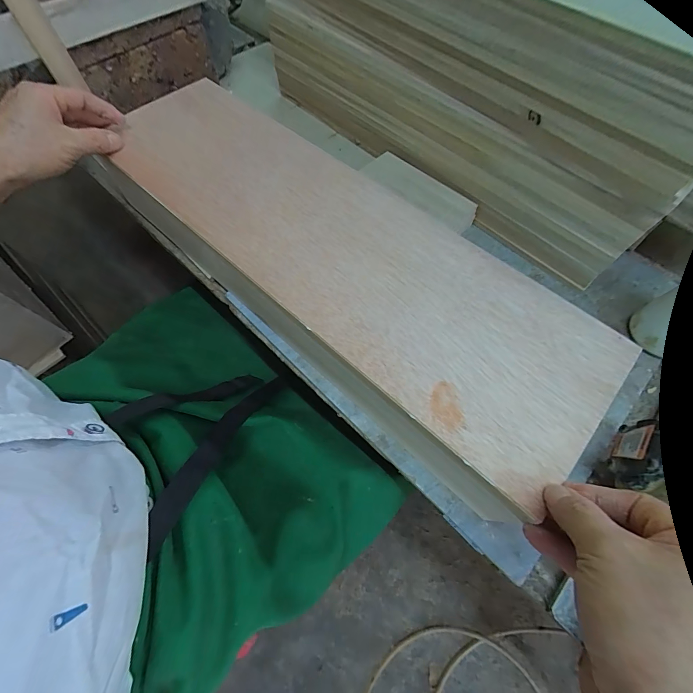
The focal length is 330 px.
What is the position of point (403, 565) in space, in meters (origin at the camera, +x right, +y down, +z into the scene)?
(0.143, 0.545, 0.827)

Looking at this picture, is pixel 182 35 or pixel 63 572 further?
pixel 182 35

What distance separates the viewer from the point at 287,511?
0.35 metres

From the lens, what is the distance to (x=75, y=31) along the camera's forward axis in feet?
1.22

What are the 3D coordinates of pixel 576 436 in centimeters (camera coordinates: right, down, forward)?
(15.9, 6.2, 22.9)

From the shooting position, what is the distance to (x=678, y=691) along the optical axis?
0.373ft

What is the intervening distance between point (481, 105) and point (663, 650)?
0.42 meters

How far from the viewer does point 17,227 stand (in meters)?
1.24

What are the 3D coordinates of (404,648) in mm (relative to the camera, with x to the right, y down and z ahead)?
(133, 690, 756)

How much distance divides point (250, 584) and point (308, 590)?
0.07 m

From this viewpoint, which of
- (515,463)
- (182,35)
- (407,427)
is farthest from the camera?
(182,35)

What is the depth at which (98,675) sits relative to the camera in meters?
0.14

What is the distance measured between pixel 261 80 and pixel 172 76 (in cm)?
17.1

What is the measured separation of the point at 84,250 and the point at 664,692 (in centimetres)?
167.3

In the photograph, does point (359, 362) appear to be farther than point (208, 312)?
No

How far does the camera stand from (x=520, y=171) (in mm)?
354

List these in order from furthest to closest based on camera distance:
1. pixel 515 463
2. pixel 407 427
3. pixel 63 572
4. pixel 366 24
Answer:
1. pixel 366 24
2. pixel 407 427
3. pixel 515 463
4. pixel 63 572

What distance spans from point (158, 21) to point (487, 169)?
1.521 feet

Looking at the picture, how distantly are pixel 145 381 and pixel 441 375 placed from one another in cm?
33.6

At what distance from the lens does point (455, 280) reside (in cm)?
28.4

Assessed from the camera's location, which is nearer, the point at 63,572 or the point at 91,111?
the point at 63,572

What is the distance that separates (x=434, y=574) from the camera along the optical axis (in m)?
0.82

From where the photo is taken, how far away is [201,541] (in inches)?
11.53
